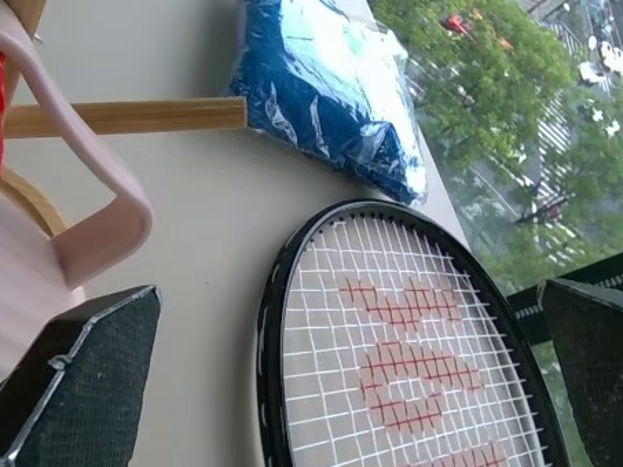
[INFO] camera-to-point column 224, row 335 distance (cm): 25.4
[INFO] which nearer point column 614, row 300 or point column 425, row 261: point column 614, row 300
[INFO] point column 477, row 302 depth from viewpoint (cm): 38.1
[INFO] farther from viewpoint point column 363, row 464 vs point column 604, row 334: point column 363, row 464
